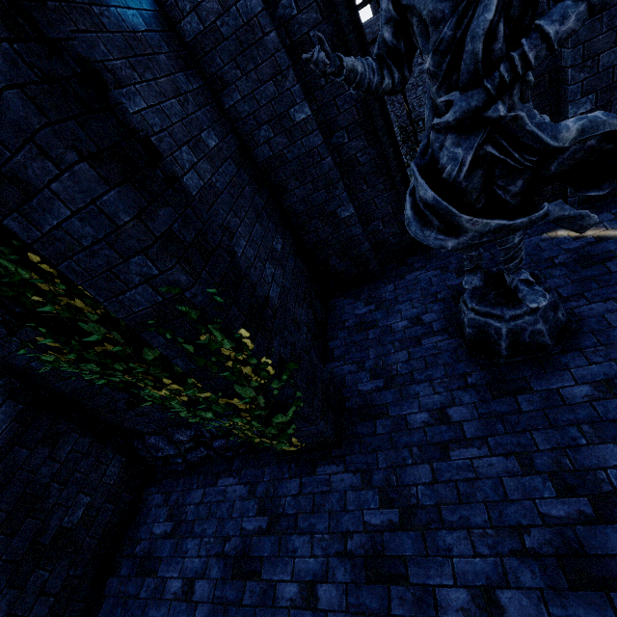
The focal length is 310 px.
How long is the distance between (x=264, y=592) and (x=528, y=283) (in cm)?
407

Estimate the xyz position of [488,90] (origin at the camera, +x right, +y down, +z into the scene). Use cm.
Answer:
(110, -134, 189)

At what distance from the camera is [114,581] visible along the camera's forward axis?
388 centimetres

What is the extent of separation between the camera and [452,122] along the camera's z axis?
207 centimetres

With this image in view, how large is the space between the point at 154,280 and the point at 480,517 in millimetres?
3274

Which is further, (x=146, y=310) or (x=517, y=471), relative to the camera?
(x=517, y=471)

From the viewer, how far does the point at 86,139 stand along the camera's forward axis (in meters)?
1.77

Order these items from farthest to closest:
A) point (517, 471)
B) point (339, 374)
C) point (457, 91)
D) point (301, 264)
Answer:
point (301, 264) > point (339, 374) > point (517, 471) > point (457, 91)

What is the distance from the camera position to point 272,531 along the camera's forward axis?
339cm

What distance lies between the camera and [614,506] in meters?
2.32

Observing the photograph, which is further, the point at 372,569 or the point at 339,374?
the point at 339,374

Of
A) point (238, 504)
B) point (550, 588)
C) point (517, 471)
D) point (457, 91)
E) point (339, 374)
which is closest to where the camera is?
point (457, 91)

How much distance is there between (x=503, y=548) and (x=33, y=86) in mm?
4332

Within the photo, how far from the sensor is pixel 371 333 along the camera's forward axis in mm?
4766

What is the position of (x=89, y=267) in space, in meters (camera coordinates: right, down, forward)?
(-1.52, -0.28, 2.13)

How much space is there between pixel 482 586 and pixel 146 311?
3.33 meters

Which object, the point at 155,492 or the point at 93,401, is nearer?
the point at 93,401

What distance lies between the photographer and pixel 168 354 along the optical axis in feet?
8.94

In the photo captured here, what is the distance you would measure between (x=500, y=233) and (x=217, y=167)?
307 centimetres

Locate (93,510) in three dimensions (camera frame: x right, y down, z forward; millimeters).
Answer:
(-2827, 2662, 4066)

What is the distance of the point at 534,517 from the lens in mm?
2490

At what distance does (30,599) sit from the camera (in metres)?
3.31

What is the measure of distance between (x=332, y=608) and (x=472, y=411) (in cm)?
225
